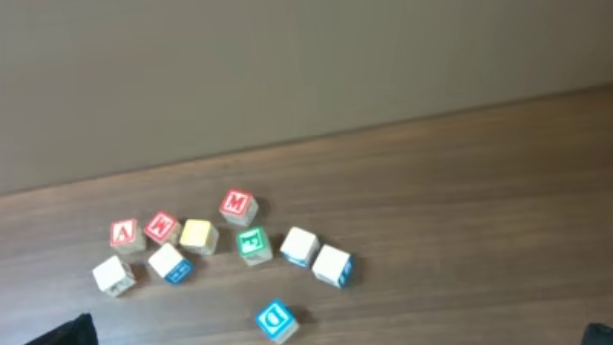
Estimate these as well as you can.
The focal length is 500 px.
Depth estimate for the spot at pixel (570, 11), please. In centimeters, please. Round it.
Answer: 50
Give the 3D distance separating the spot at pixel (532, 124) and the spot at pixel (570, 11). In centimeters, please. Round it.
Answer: 15
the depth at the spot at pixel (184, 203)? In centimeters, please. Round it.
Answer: 64
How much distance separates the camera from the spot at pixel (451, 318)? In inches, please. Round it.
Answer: 20
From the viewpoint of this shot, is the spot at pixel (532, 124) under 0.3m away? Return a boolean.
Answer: false
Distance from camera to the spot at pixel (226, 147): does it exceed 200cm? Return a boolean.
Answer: false
